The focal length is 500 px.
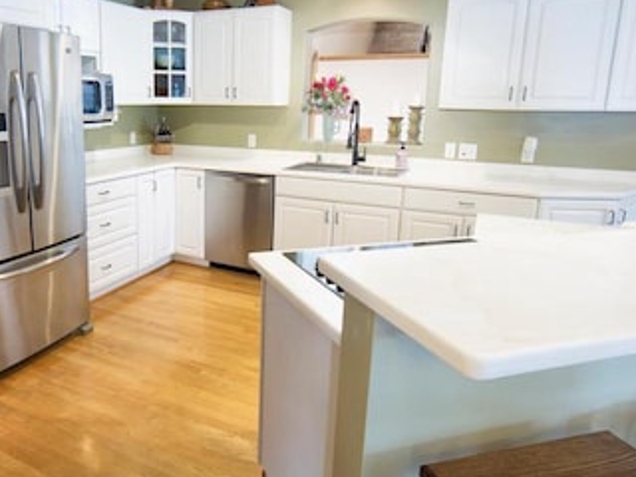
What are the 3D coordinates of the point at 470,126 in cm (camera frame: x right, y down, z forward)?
(106, -84, 389)

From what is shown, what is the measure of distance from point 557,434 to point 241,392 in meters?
1.54

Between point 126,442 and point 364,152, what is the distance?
2877 millimetres

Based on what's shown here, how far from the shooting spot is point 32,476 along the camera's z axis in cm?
182

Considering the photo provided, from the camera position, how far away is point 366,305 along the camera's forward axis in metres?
0.92

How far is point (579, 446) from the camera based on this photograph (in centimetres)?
118

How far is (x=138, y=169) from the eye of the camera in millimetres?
3629

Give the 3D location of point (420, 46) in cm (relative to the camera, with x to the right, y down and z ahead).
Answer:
(75, -152, 405)

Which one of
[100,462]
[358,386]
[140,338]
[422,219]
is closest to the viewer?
[358,386]

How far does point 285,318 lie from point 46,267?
5.49 ft

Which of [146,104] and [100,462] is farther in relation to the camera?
[146,104]

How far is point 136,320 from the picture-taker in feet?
10.3

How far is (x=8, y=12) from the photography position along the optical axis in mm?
2343

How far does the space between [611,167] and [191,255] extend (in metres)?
3.08

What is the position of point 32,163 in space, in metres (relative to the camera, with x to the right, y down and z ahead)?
(-1.46, -0.38, 2.29)

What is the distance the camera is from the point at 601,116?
3.64m

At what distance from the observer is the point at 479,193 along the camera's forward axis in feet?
11.1

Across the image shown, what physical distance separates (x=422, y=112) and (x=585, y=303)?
323 cm

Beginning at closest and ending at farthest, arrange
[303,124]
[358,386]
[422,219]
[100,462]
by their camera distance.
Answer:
1. [358,386]
2. [100,462]
3. [422,219]
4. [303,124]

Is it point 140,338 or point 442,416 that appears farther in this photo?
point 140,338

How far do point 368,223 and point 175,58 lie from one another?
2.16 metres

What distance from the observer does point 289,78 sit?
13.8 ft
